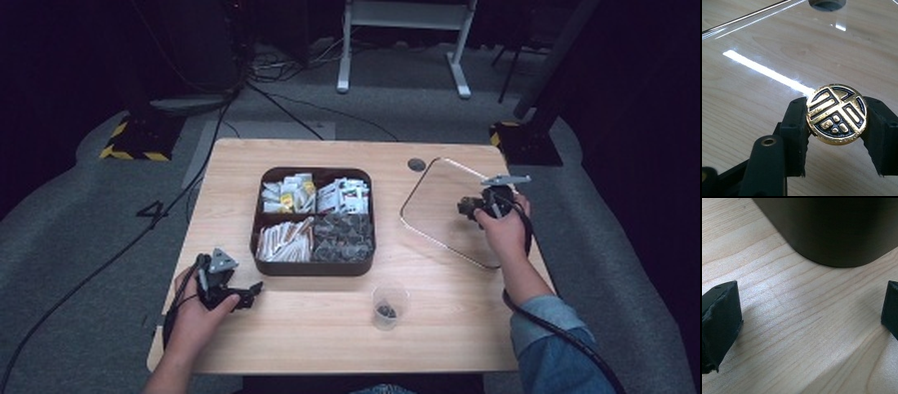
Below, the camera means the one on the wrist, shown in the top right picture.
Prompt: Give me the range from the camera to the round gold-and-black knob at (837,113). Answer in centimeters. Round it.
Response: 9 centimeters

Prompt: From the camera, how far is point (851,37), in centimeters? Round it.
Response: 20 centimeters

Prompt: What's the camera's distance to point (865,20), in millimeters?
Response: 208 millimeters

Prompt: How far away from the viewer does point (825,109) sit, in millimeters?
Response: 89 millimeters

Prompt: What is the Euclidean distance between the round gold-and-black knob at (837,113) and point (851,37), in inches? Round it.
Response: 5 inches

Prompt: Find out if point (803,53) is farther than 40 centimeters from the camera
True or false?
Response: false

